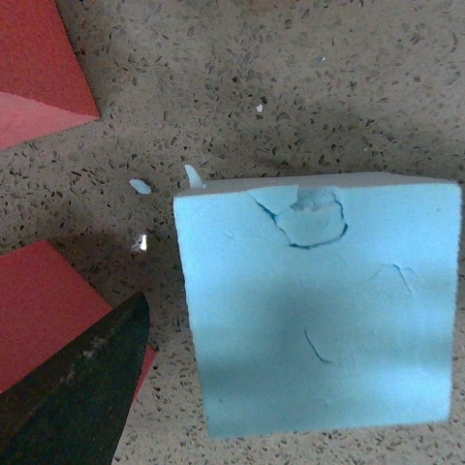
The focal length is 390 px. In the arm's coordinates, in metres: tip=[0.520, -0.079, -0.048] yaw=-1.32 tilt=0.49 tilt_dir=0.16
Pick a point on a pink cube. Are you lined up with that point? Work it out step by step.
Pink cube: at (23, 84)
Where the gripper would land: (308, 308)
Error right in the image ≈ -0.067 m
Error up in the image ≈ 0.052 m
Image right, in the arm's axes = (cos(yaw), sin(yaw)) = (cos(-1.32), sin(-1.32)) = (0.248, -0.969)
Image up, in the arm's axes = (-sin(yaw), cos(yaw)) = (0.969, 0.248)
Move = error right × image right + error up × image up = -0.067 × (0.248, -0.969) + 0.052 × (0.969, 0.248) = (0.034, 0.078) m
Target = tip + move = (0.520, -0.079) + (0.034, 0.078) = (0.554, -0.001) m
Distance to move = √(0.034² + 0.078²) = 0.085 m
Lined up (within 0.02 m)? 0.085 ≥ 0.02, so no
